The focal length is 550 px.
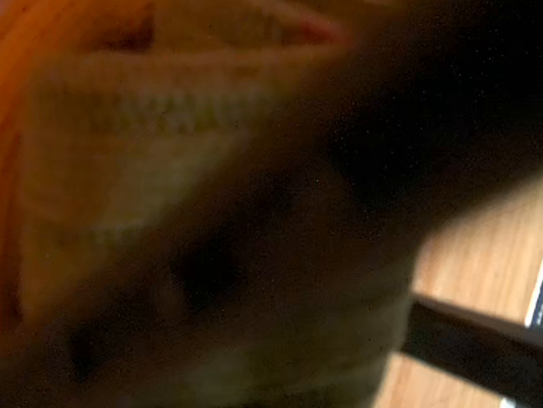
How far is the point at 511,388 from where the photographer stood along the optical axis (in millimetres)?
93

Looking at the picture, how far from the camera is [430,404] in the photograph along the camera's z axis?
0.579 feet

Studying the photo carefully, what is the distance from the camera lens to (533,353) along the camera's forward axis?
92 millimetres

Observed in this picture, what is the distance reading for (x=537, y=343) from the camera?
9.2 centimetres

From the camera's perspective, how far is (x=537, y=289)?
0.207 m
